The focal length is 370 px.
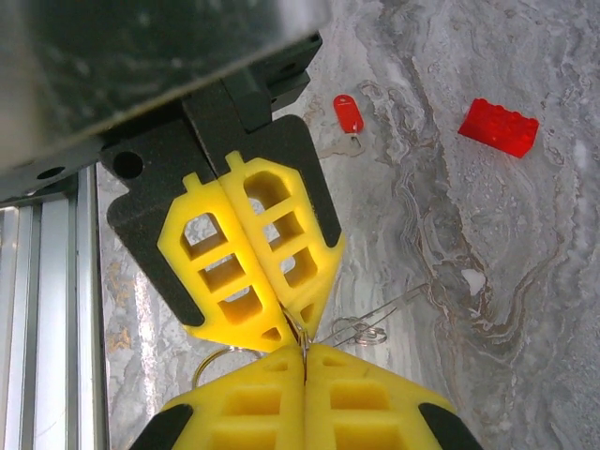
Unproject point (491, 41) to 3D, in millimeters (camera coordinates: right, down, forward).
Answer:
(216, -208, 411)

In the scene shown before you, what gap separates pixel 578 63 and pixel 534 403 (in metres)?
0.364

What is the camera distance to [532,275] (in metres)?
0.299

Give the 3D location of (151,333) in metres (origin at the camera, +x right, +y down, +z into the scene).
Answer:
(-0.113, 0.081, 0.275)

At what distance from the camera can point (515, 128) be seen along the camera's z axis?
1.092ft

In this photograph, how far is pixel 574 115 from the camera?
0.369 m

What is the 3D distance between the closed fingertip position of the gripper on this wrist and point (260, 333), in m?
0.017

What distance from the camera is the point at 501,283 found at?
11.66 inches

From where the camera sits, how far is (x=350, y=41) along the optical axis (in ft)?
1.331

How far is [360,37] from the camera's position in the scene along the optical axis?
408mm

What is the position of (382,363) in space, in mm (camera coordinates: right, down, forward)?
(60, 102, 270)

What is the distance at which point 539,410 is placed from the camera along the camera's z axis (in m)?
0.259

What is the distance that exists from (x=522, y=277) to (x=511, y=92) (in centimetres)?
20.4

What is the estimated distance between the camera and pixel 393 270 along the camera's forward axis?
29.9 cm

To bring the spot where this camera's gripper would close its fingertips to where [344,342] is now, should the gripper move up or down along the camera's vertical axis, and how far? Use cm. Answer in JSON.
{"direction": "down", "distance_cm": 5.3}

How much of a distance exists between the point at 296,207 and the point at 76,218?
0.948 feet

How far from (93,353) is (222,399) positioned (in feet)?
0.834

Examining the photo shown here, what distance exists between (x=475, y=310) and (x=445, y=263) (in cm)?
4.3

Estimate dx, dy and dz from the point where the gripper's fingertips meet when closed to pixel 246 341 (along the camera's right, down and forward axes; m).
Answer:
(-0.017, -0.003, 0.010)

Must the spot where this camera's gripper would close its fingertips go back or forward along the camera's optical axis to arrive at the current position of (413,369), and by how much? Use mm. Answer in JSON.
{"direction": "forward", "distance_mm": 175}

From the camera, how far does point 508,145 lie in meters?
0.340

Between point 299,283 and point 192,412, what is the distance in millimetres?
50

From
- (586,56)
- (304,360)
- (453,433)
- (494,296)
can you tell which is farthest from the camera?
(586,56)

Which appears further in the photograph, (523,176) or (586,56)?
(586,56)

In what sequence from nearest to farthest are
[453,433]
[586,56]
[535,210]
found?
[453,433]
[535,210]
[586,56]

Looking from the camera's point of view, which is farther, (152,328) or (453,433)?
(152,328)

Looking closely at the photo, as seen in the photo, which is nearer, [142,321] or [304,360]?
[304,360]
